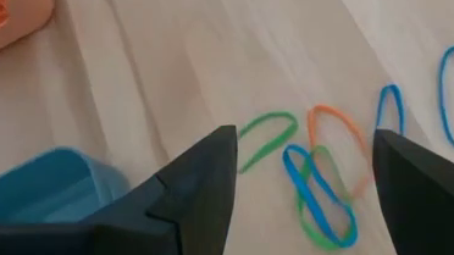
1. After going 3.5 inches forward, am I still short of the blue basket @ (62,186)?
yep
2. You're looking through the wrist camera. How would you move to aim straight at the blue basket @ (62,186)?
left by 7.1 inches; down by 5.6 inches
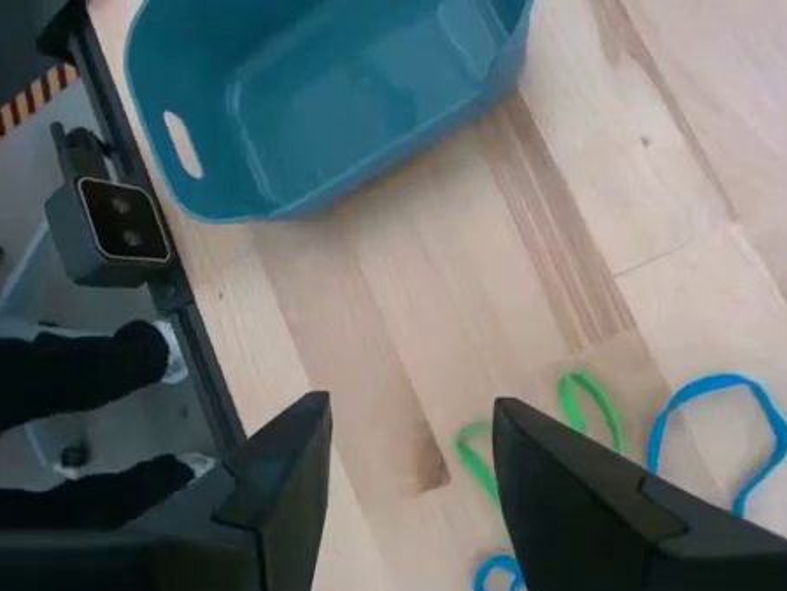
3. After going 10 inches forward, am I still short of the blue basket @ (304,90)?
nope
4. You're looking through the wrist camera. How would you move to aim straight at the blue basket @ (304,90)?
left by 1.5 inches; up by 2.5 inches
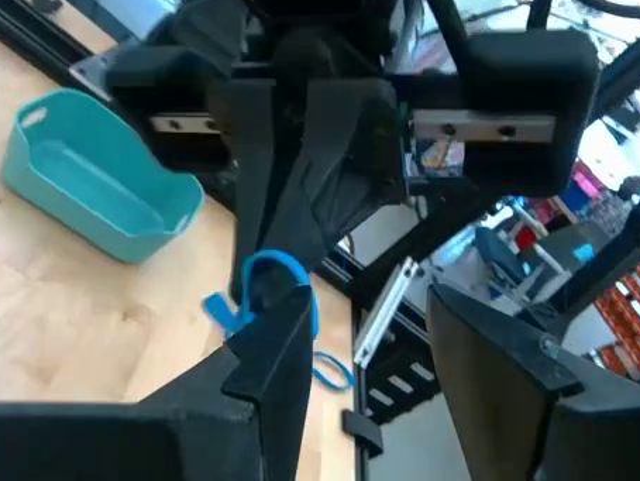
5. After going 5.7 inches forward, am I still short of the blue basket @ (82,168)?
yep
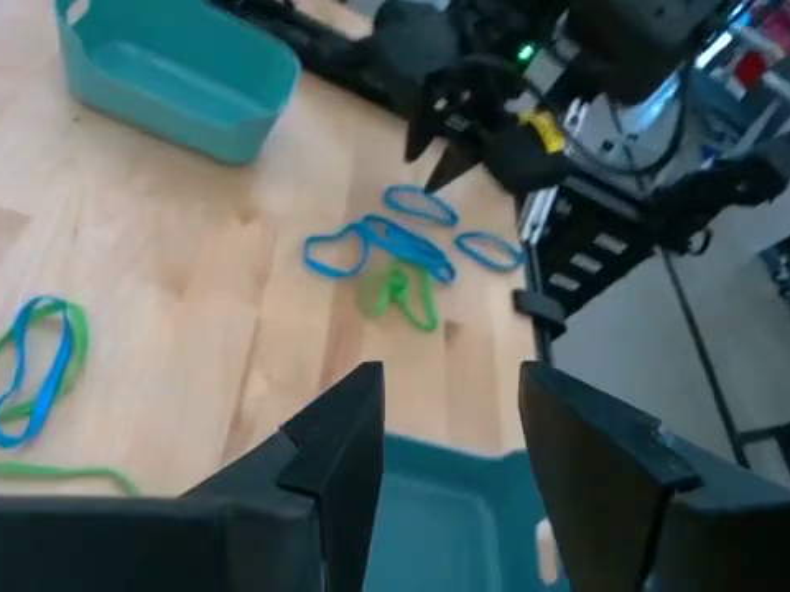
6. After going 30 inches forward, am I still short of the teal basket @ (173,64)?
nope
